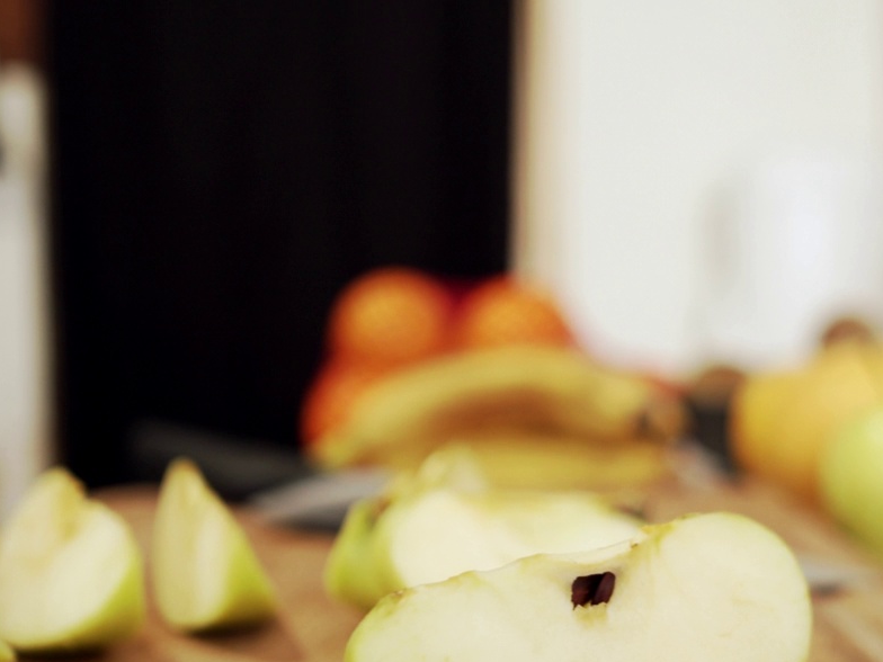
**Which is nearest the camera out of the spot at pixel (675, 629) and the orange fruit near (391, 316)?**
The spot at pixel (675, 629).

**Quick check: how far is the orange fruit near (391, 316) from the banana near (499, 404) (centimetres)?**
9.5 cm.

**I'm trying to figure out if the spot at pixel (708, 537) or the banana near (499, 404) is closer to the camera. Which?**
The spot at pixel (708, 537).

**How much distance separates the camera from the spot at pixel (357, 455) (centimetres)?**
59.2 cm.

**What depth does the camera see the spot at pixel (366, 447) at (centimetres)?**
59.2 cm.

